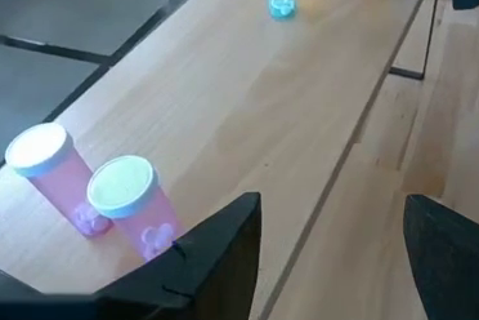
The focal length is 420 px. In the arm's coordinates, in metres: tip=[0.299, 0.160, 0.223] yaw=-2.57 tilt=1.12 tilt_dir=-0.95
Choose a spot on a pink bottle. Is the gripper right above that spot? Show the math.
Pink bottle: pixel (44, 158)
Where the gripper would land: below the image
Offset right in the image ≈ -0.124 m
Offset up in the image ≈ 0.056 m
Image right, in the arm's axes = (cos(yaw), sin(yaw)) = (cos(-2.57), sin(-2.57)) = (-0.841, -0.541)
Image up, in the arm's axes = (-sin(yaw), cos(yaw)) = (0.541, -0.841)
Move = offset right × image right + offset up × image up = -0.124 × (-0.841, -0.541) + 0.056 × (0.541, -0.841) = (0.135, 0.020) m
Target = tip + move = (0.299, 0.160) + (0.135, 0.020) = (0.434, 0.180) m
Length of the move = √(0.135² + 0.020²) = 0.136 m
Lined up (within 0.02 m)? 0.136 ≥ 0.02, so no
